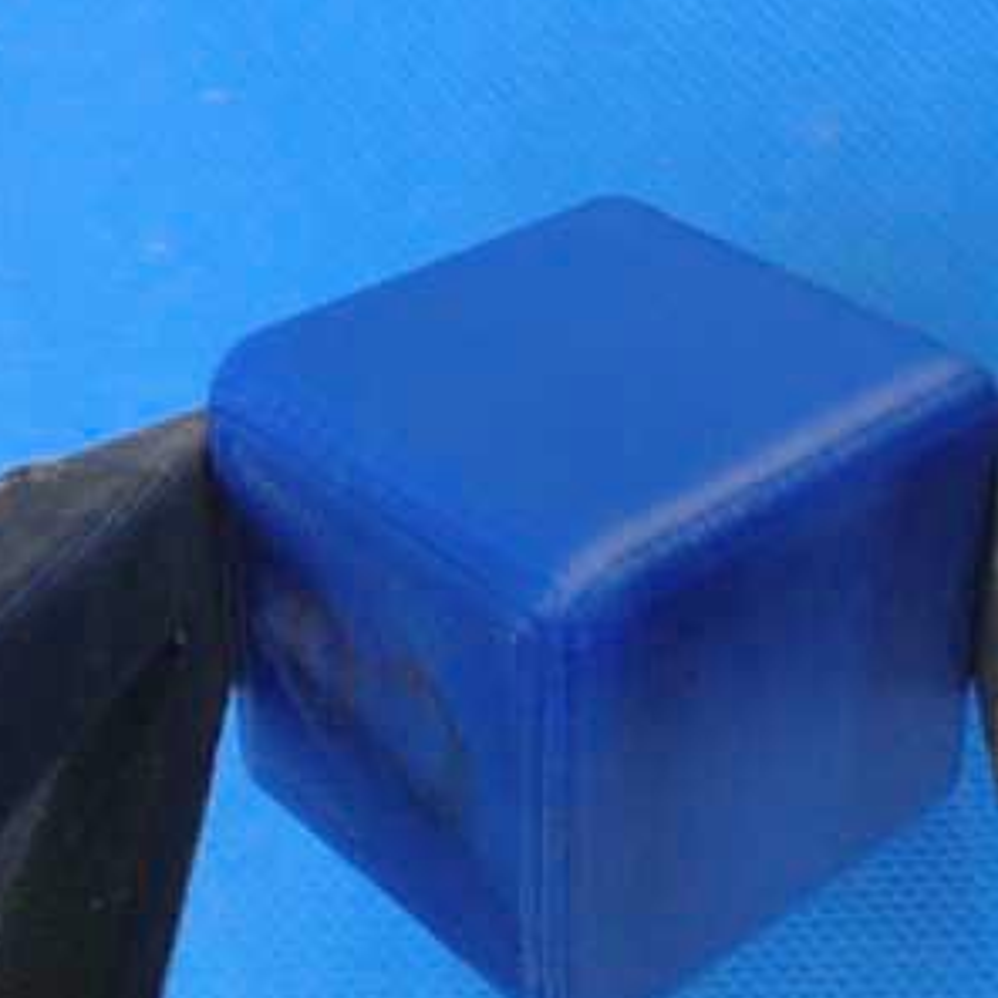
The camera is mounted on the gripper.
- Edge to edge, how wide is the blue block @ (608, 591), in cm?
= 6
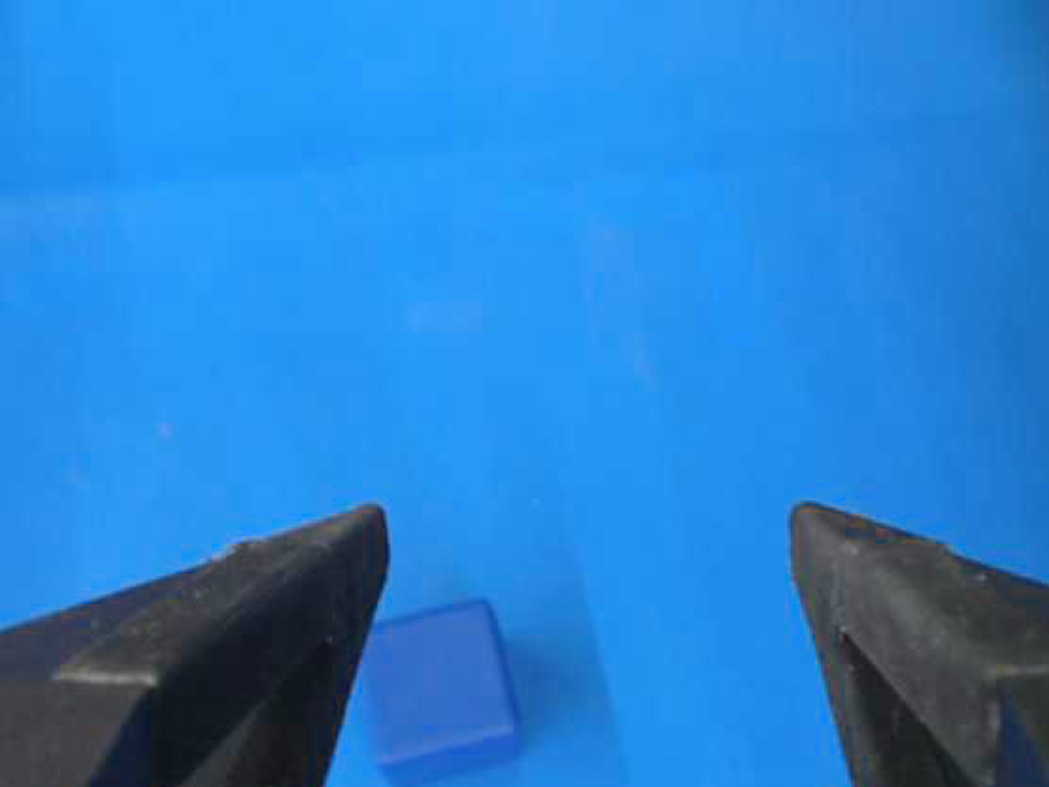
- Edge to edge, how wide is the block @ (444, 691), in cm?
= 4
